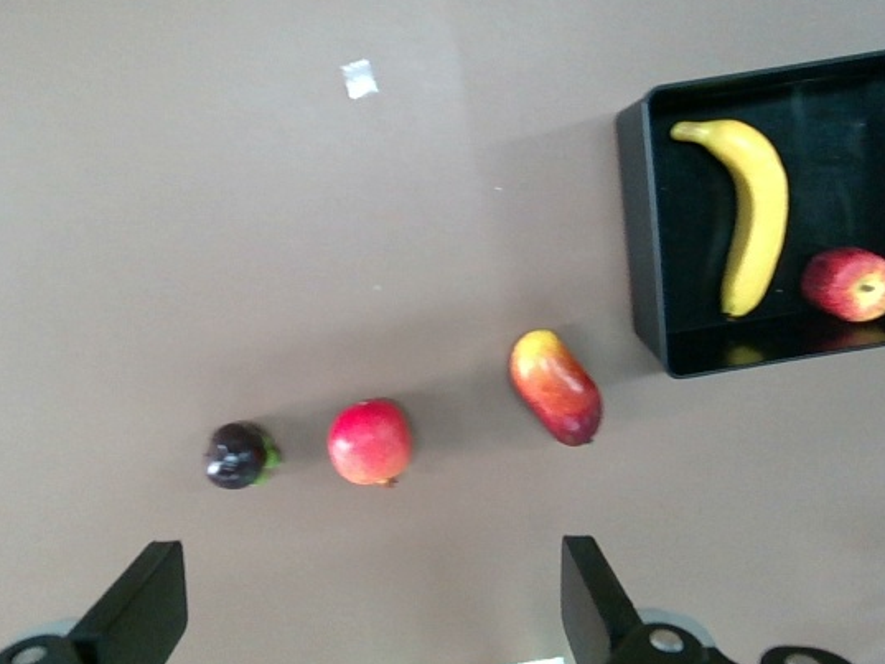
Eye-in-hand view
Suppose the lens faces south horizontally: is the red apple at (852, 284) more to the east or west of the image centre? West
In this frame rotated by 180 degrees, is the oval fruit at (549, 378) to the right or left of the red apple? Right
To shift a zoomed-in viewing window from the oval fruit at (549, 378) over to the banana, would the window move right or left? Right
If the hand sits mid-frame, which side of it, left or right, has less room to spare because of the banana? Right
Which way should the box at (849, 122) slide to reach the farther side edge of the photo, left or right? Left
